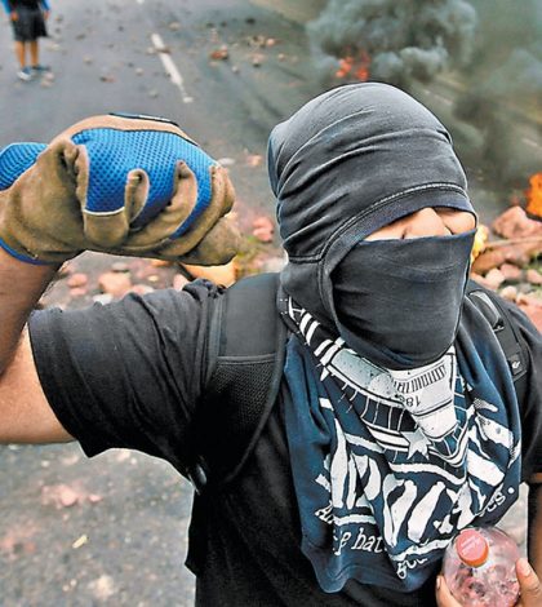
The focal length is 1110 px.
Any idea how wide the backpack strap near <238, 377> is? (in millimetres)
75 mm

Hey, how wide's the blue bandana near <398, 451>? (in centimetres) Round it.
33 cm

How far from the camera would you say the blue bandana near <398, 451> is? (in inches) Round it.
45 in

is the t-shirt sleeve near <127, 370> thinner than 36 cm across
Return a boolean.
true

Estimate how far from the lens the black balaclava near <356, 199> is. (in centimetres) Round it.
105 cm

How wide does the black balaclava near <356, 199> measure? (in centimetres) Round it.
18 cm

